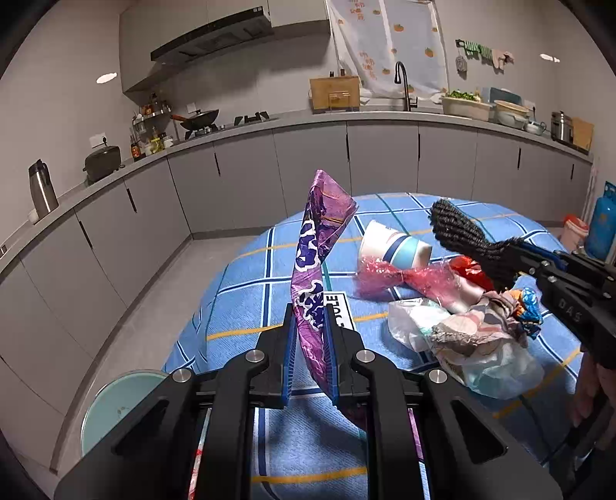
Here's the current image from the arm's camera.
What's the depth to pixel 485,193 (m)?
1.277 meters
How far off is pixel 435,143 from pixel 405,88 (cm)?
58.5 centimeters
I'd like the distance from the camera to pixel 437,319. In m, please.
0.173 meters
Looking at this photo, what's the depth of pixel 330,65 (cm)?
140.7 centimeters
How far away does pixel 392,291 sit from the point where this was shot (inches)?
11.1 inches
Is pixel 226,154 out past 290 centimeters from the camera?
no
